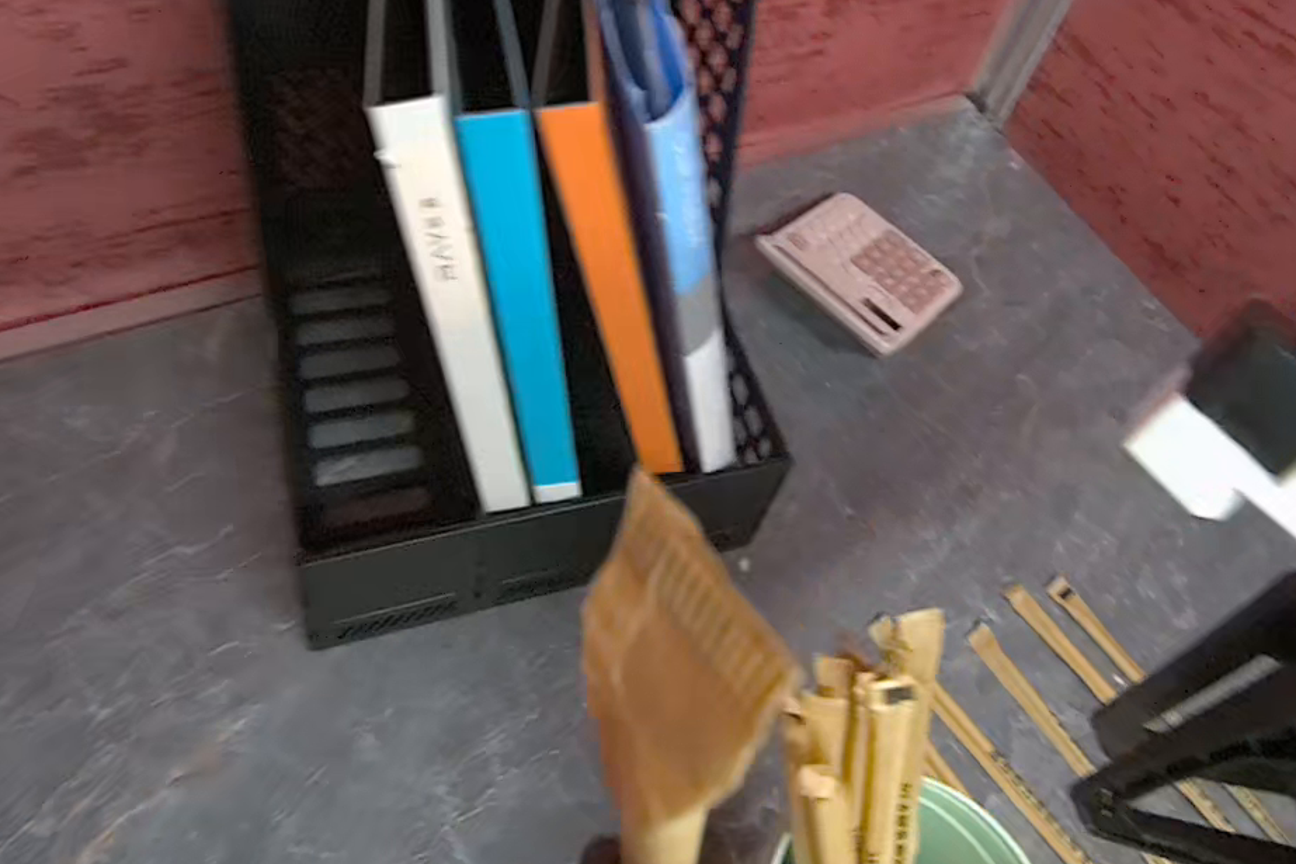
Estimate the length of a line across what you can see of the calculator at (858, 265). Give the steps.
True size ≈ 11.9 cm
Endpoints: (802, 215), (925, 325)
Size in the image = sqrt((925 - 802)^2 + (325 - 215)^2) = 165 px
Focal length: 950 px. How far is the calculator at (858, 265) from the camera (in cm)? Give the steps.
Depth = focal length * true size / size in the image = 950 * 11.9 / 165 = 68.5 cm
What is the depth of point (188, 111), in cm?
52.7
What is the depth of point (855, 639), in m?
0.546
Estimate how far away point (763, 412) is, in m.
0.525
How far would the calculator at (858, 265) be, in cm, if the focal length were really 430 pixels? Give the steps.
Depth = focal length * true size / size in the image = 430 * 11.9 / 165 = 31.0 cm
